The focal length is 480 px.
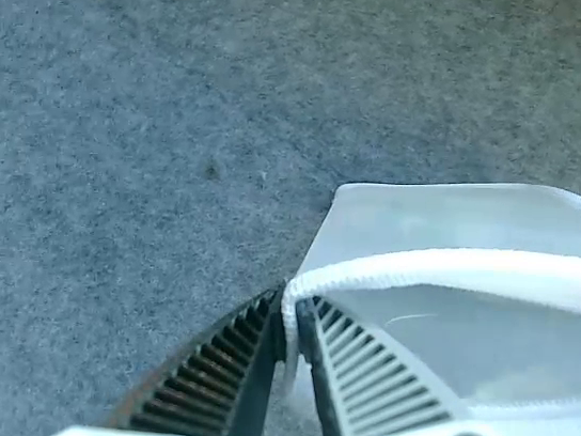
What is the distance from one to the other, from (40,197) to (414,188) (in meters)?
0.244

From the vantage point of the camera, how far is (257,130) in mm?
335

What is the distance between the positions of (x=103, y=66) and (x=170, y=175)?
0.338 feet

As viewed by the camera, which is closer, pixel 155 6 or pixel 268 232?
pixel 268 232

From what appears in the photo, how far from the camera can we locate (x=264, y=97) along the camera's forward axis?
0.345 metres

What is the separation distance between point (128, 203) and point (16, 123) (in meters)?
0.102

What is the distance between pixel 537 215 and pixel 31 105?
13.66 inches

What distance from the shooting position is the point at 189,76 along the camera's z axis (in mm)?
352

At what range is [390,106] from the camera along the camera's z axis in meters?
0.341

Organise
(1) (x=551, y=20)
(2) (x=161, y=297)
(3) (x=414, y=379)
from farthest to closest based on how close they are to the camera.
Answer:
(1) (x=551, y=20) > (2) (x=161, y=297) > (3) (x=414, y=379)

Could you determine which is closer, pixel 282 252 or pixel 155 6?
pixel 282 252

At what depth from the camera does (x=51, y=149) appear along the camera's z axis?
332 millimetres

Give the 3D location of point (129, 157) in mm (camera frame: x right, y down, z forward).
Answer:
(-108, -40, 329)

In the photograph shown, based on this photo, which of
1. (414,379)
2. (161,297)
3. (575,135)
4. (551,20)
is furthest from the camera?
(551,20)

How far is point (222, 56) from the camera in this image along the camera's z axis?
358 mm

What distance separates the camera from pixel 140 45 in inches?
14.25

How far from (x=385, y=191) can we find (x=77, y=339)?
0.208 m

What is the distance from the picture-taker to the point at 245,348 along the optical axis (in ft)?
0.374

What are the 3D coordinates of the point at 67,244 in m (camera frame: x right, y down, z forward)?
(-0.139, 0.016, 0.308)

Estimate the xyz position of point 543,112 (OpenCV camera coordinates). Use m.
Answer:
(0.178, -0.074, 0.337)

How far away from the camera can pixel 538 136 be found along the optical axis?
33.1 cm

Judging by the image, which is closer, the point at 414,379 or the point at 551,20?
the point at 414,379

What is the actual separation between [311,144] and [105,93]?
15.0 centimetres
